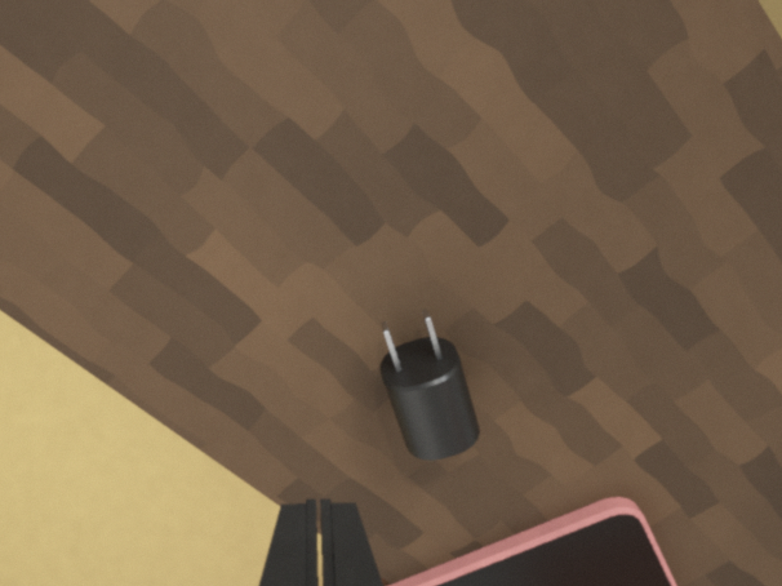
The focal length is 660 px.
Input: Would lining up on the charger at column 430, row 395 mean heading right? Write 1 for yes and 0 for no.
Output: 1
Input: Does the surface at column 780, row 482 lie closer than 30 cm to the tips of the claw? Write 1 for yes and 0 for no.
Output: 1
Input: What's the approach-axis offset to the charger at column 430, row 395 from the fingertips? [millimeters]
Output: Approx. 62 mm.
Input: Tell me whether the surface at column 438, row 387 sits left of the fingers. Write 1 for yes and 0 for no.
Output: 0
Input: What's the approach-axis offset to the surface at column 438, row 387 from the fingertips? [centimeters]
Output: The surface at column 438, row 387 is 6.2 cm ahead.
